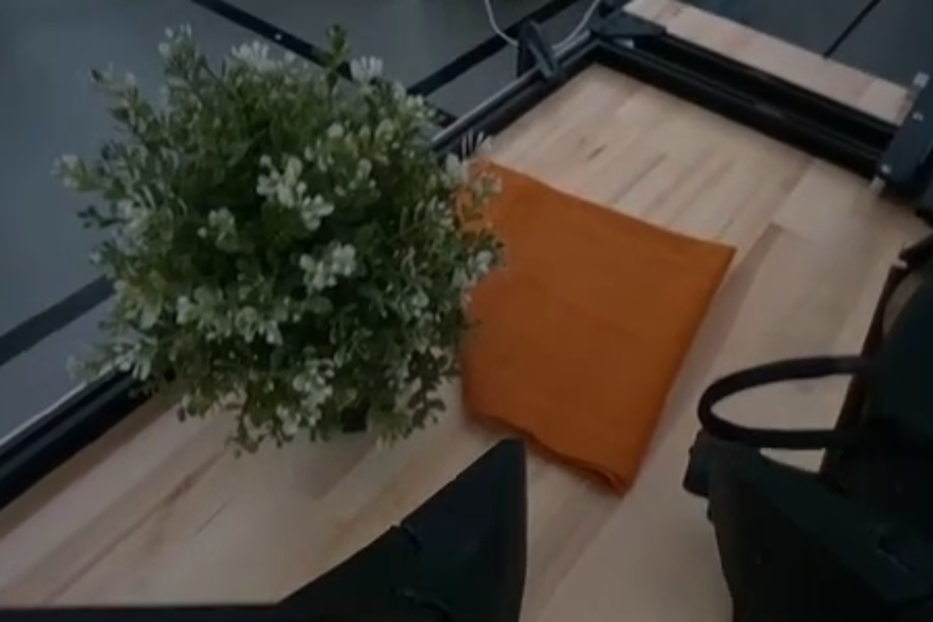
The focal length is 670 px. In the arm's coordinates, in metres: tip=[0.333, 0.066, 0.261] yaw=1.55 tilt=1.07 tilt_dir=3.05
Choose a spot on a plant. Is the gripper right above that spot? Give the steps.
Plant: at (295, 253)
Where the gripper would land: below the image
Error right in the image ≈ -0.105 m
Error up in the image ≈ 0.150 m
Image right, in the arm's axes = (cos(yaw), sin(yaw)) = (cos(1.55), sin(1.55)) = (0.021, 1.000)
Image up, in the arm's axes = (-sin(yaw), cos(yaw)) = (-1.000, 0.021)
Move = error right × image right + error up × image up = -0.105 × (0.021, 1.000) + 0.150 × (-1.000, 0.021) = (-0.152, -0.102) m
New position = tip + move = (0.333, 0.066) + (-0.152, -0.102) = (0.181, -0.036) m
Length of the move = √((-0.152)² + (-0.102)²) = 0.183 m
Lined up (within 0.02 m)? 0.183 ≥ 0.02, so no
